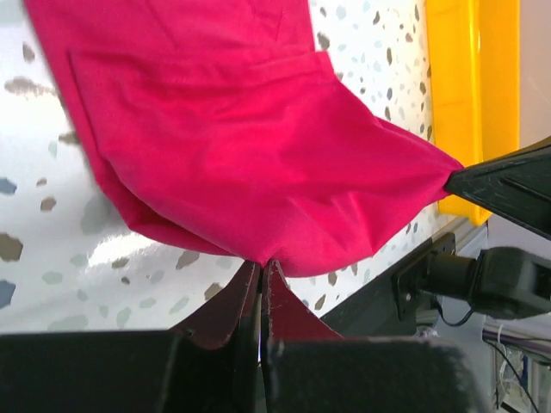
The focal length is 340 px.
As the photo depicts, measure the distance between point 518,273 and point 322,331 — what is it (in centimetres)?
43.5

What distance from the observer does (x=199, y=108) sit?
0.231 metres

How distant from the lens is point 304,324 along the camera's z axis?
0.077m

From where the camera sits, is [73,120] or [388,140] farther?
[388,140]

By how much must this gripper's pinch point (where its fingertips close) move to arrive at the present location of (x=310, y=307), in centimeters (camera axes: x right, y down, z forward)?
(3.8, 7.6, 19.4)

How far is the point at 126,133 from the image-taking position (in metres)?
0.200

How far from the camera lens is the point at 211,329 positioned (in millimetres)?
74

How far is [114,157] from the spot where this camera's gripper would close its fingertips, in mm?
114

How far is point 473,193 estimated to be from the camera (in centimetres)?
24.2

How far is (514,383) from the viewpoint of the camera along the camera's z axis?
91.9cm

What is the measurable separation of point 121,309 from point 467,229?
2.020 feet

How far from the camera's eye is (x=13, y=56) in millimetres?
171

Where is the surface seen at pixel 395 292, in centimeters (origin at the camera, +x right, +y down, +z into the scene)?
(15.4, 11.3, 45.0)

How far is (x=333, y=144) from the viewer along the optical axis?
270 millimetres

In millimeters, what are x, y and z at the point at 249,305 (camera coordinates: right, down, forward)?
(-9, 26, 91)

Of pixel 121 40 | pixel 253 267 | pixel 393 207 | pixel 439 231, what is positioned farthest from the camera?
pixel 439 231

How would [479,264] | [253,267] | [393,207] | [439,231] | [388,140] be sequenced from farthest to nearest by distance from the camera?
[439,231] → [479,264] → [388,140] → [393,207] → [253,267]

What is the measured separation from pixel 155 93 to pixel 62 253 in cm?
11.1

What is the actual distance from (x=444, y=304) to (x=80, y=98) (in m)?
0.599

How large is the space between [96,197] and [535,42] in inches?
28.61

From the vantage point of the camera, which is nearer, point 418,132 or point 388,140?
point 388,140

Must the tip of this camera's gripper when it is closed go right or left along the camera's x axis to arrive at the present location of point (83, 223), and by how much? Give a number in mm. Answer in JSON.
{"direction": "left", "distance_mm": 109}

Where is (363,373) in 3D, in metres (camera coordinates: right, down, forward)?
(0.008, 0.015, 0.031)

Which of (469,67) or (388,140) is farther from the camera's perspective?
(469,67)

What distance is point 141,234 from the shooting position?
0.208 meters

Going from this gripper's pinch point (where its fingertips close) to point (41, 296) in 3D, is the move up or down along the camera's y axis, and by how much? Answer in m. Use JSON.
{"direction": "down", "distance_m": 0.024}

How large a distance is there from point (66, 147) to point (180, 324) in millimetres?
160
